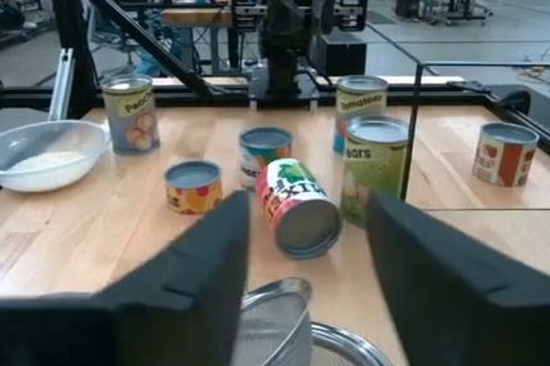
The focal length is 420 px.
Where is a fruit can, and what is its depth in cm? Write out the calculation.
Pixel: (128, 89)
Edge pixels: (125, 76), (136, 154)
Span in pixels = √((136 − 125)² + (154 − 76)²) = 79 px
True span ≈ 10.8 cm
Distance = focal length × true span / span in pixels = 420 × 10.8 / 79 = 57.4 cm
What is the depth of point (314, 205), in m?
0.37
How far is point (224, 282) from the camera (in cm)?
6.6
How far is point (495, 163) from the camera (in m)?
0.50
